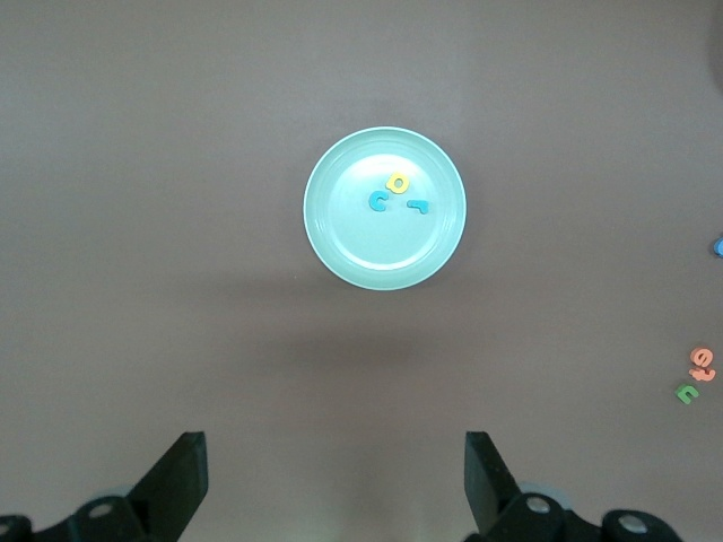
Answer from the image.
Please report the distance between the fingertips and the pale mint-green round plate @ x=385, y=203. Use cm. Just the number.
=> 41.4
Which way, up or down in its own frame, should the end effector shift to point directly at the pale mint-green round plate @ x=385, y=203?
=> up
